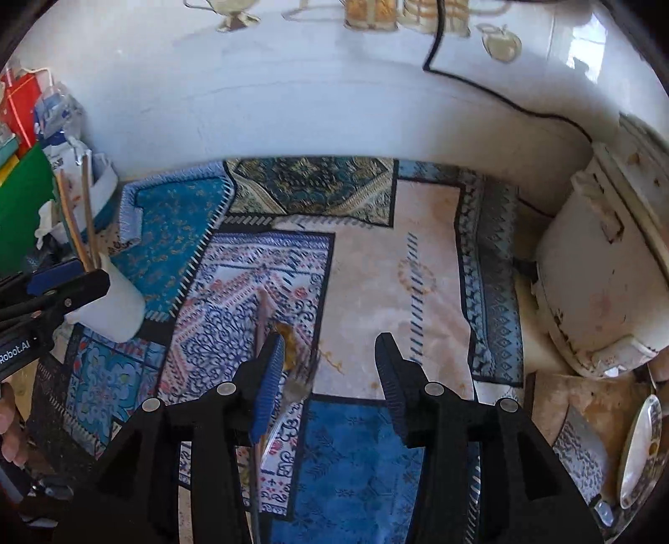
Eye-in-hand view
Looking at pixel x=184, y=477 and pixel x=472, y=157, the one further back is pixel x=472, y=157.
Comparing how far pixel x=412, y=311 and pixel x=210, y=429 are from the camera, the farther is pixel x=412, y=311.
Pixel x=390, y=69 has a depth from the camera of 20.0 centimetres.
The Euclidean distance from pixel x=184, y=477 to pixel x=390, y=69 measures 47.6 centimetres.
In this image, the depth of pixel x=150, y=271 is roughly 30.8 centimetres.
